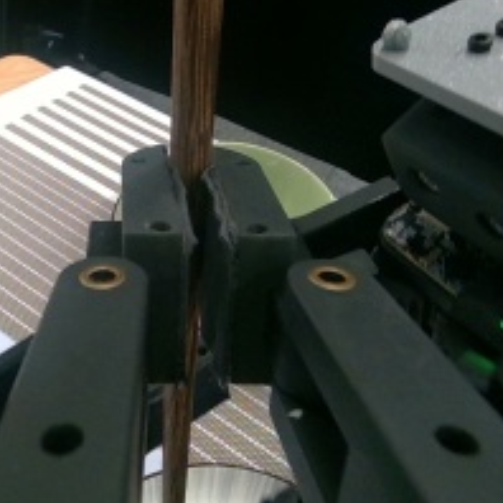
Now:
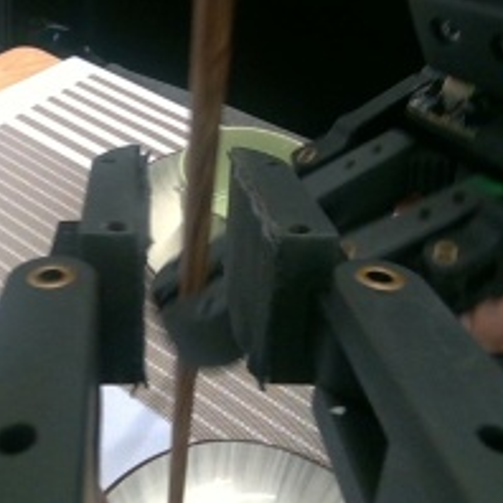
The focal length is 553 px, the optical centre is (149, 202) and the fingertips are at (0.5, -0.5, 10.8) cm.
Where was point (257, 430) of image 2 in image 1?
[243, 453]
